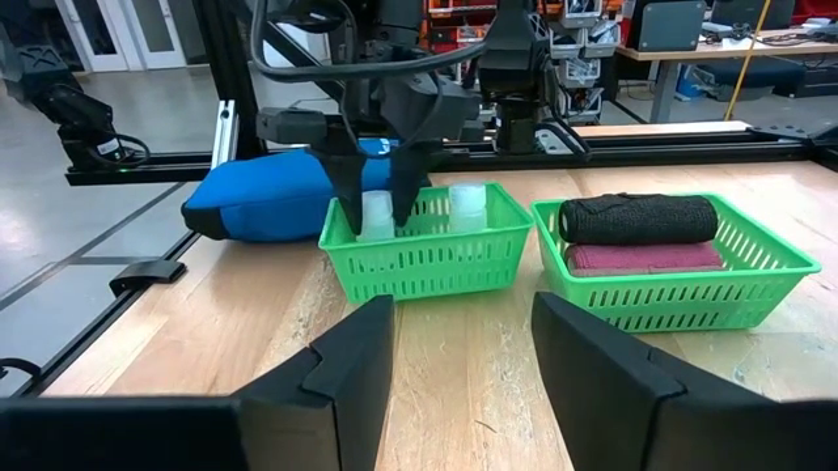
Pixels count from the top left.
Using column numbers that increase to the right, is the column of the white bottle @ column 466, row 194 the smaller number compared with the black roll?
yes
Which of the two gets the smaller horizontal pixel coordinate, the black roll or the white bottle @ column 466, row 194?
the white bottle
